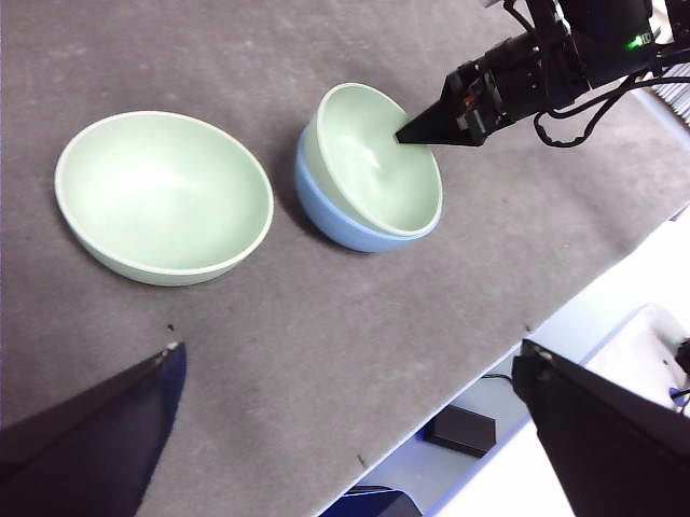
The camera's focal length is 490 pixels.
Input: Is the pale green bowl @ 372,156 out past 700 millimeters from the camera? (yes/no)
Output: no
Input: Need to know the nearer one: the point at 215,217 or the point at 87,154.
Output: the point at 87,154
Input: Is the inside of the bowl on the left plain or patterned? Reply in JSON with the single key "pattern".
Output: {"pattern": "plain"}
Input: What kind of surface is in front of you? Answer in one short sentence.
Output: It is a flat, grey-brown tabletop with a few small dark marks.
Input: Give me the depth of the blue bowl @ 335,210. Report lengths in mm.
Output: 367 millimeters
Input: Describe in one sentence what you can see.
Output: A black robot gripper at the upper right reaches to a pale green bowl tilted in a blue bowl, while another pale green bowl sits to the left and your own dark gripper fingers show at the lower edges.
